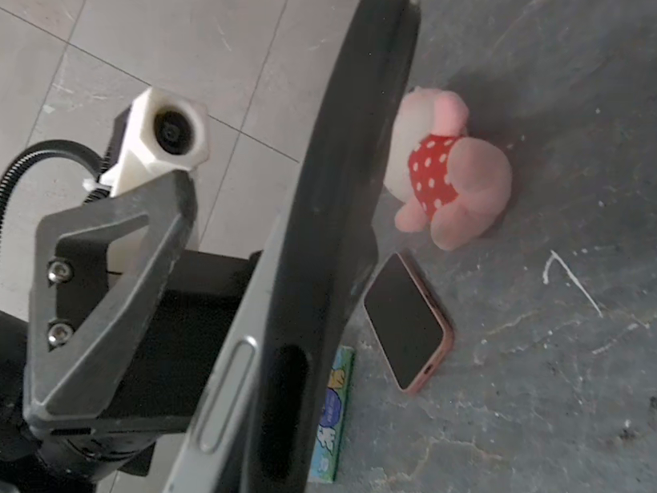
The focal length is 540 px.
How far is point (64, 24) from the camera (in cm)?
69.1
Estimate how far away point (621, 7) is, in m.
0.43
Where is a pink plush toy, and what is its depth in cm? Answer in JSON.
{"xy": [446, 171], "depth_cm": 46.0}
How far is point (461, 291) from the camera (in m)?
0.48
